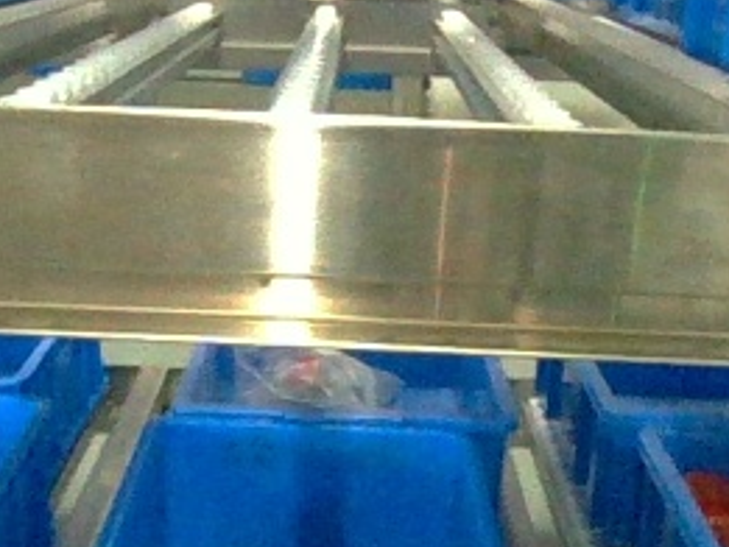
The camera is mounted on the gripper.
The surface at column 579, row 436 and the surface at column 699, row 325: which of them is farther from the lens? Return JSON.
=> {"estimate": "surface at column 579, row 436"}
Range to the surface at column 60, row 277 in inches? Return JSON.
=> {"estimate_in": 19.2}
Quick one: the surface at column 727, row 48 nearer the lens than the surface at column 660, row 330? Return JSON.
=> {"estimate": false}
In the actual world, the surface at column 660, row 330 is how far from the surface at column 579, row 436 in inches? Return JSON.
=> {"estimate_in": 33.4}
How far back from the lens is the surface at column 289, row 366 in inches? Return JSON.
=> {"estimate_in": 54.1}
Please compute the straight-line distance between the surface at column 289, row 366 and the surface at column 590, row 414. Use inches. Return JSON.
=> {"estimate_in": 14.4}
